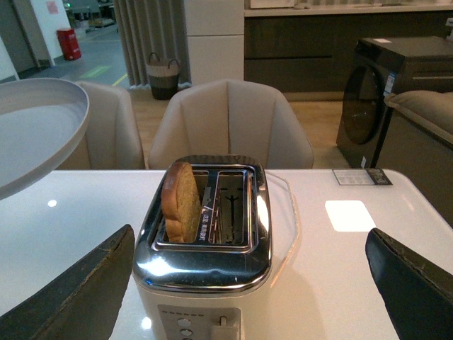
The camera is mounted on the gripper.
(1) fingertips—the lever located at (x=220, y=326) distance? In cm, please. Leave out the unit.
Solution: 23.4
